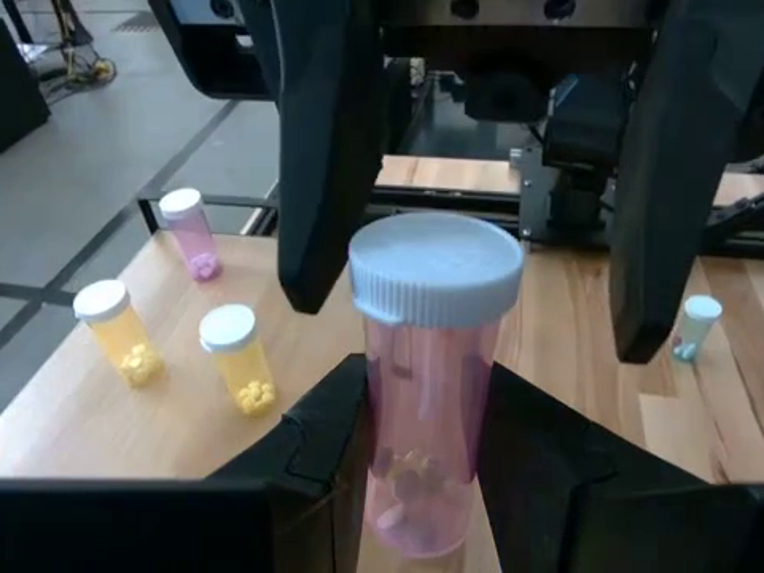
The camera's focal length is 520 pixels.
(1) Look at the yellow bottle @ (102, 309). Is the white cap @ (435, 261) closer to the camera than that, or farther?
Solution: closer
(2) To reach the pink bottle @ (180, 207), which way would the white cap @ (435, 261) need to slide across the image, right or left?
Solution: left
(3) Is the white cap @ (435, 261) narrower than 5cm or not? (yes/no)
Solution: yes
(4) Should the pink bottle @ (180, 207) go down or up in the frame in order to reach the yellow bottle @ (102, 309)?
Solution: down
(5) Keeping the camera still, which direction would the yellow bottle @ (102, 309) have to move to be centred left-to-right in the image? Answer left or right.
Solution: right
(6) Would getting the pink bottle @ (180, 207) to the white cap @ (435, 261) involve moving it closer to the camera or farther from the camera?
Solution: closer
